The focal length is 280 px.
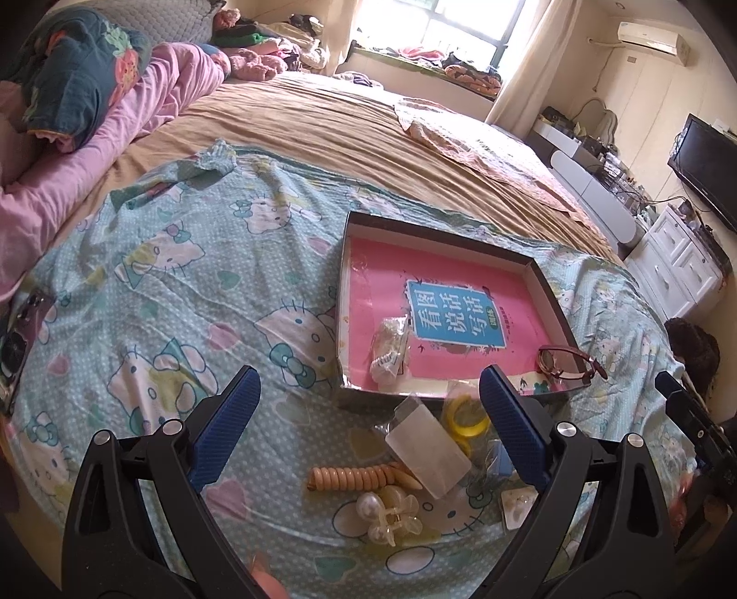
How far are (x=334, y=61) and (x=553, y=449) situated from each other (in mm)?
2547

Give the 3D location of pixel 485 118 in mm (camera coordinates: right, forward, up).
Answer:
(1149, 2213, 1711)

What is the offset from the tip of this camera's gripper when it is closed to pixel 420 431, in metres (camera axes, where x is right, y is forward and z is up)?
(0.037, 0.051, -0.062)

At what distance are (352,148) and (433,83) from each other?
2331 millimetres

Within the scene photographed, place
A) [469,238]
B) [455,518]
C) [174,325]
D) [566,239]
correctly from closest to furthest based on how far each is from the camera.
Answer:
[455,518], [174,325], [469,238], [566,239]

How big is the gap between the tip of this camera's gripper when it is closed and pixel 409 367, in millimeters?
135

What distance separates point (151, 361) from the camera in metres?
0.18

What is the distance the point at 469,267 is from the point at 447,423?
25.2cm

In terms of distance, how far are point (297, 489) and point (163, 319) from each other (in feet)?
0.62

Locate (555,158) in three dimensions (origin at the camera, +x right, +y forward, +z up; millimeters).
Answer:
(1570, 1797, 1138)

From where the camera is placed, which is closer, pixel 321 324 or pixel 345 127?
pixel 321 324

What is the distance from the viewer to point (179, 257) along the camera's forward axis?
0.27 m

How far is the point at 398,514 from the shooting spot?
0.479ft

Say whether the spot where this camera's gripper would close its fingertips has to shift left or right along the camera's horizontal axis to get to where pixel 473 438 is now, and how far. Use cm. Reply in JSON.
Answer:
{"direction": "right", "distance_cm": 8.2}

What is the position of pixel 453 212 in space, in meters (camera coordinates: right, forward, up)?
(0.150, 0.469, 0.144)

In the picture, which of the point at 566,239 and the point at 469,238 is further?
the point at 566,239

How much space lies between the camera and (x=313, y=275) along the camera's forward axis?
29.5cm

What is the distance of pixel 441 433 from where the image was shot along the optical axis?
184mm

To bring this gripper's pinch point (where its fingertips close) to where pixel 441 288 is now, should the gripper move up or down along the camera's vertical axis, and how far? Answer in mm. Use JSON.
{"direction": "up", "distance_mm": 41}

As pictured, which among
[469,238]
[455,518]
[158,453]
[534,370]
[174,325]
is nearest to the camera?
[158,453]

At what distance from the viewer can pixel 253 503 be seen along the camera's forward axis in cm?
14.5

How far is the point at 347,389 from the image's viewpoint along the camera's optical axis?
0.19 meters

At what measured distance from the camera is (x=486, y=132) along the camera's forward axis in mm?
1210

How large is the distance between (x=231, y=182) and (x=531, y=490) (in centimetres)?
54.7

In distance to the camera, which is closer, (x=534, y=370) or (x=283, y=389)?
(x=283, y=389)

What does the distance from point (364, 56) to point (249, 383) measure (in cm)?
288.8

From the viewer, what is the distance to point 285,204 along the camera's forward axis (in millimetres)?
360
